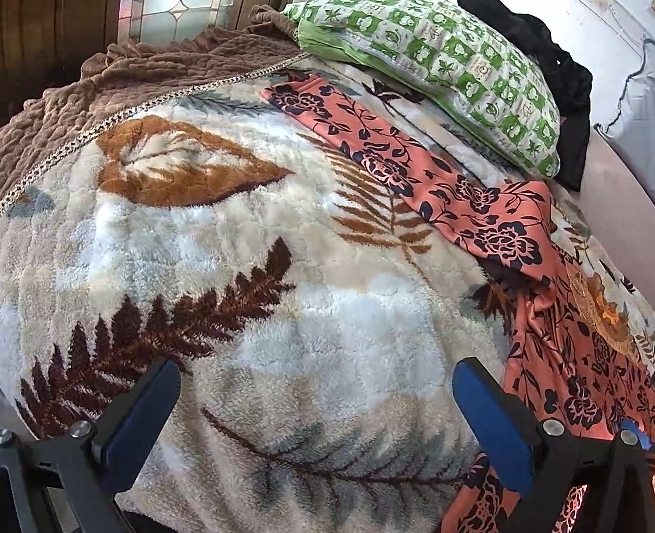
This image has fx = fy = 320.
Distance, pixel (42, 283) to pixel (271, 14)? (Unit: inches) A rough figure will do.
The estimated distance from pixel (271, 14) to pixel (42, 283) is 23in.
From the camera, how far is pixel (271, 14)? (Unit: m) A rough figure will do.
The range from the camera to pixel (271, 14) is 0.45m.
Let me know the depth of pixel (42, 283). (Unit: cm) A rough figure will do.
From the viewpoint of this photo, pixel (42, 283) is 13cm away.
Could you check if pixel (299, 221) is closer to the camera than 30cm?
Yes.
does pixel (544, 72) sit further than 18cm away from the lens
Yes.
